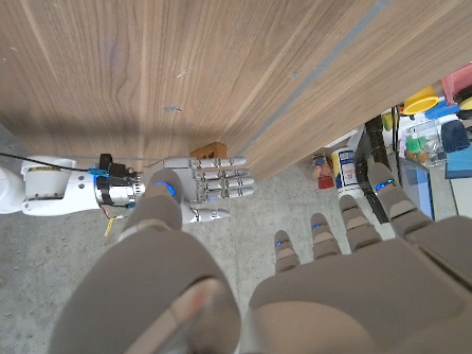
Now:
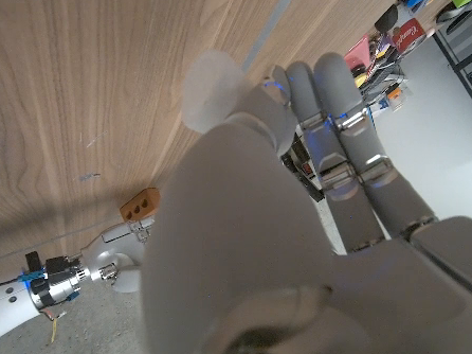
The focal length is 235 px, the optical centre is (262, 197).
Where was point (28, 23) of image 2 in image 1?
out of view
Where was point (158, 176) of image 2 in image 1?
[229, 132]
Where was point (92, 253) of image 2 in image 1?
[151, 174]
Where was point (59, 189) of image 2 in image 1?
[146, 111]
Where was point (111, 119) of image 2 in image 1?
[203, 54]
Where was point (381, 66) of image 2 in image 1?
out of view
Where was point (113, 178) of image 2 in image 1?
[191, 119]
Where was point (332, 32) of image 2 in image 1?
out of view
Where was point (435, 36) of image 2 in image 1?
out of view
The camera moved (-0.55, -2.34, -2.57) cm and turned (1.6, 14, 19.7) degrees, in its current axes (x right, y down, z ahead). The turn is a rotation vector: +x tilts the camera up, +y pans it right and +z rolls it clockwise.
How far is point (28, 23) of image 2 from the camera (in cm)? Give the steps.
In image 1: out of view, so can't triangulate
Depth ≈ 18.0 cm
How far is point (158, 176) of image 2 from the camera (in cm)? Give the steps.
In image 1: (229, 132)
Lens distortion: small, but non-square pixels can throw off triangulation
Depth ≈ 54.8 cm
